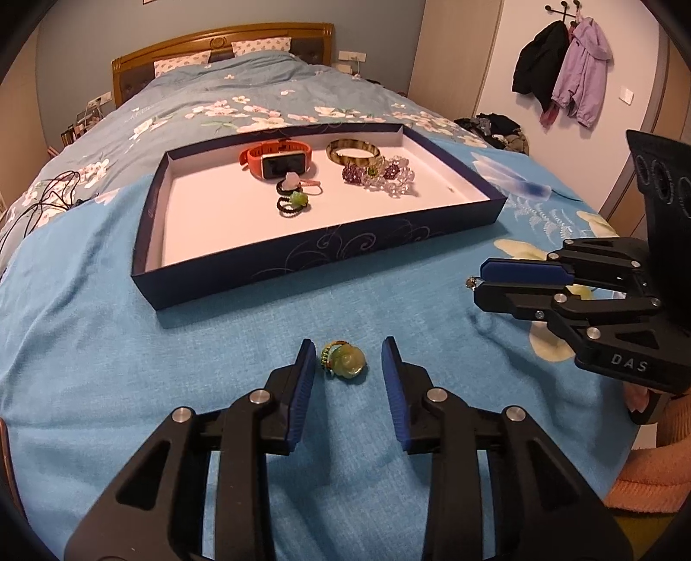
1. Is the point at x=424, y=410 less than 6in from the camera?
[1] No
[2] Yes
2
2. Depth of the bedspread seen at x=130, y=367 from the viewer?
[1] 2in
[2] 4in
2
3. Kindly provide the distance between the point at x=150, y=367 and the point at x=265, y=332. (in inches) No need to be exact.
3in
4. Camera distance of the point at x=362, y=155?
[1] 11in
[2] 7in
1
